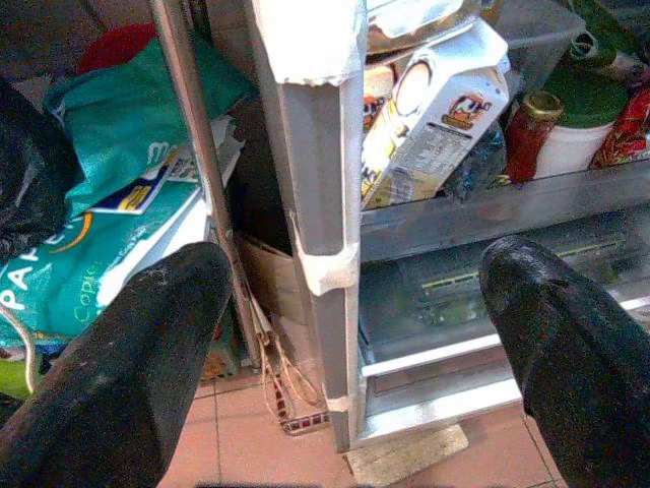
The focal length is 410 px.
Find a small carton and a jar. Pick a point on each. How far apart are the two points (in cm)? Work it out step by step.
Small carton: at (450, 94), depth ≈ 32.4 cm
Jar: at (529, 129), depth ≈ 39.0 cm
Gap across the image ≈ 9.5 cm
Depth gap = 39.0 − 32.4 = 6.6 cm
Straight-line distance = √(gap across the image² + depth gap²) = √(9.5² + 6.6²) = 11.6 cm
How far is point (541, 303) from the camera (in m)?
0.075
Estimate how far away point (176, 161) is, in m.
0.477
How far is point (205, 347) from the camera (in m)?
0.089
